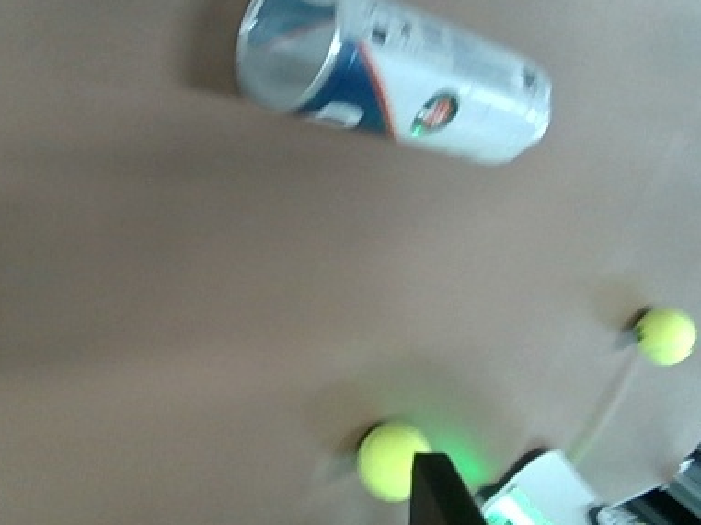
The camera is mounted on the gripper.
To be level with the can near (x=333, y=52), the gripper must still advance 19.7cm.
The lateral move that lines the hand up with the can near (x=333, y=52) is 5.3cm right.
